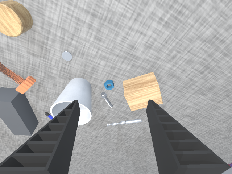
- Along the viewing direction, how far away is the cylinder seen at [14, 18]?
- 16.6cm or so.
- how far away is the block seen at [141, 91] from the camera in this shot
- That's 23.1cm.
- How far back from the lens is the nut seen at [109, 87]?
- Close to 28.0cm.
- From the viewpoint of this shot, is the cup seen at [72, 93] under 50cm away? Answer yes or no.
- yes
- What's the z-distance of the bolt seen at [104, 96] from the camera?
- Approximately 28.8cm.
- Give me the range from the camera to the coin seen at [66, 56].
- I'd estimate 23.3cm.
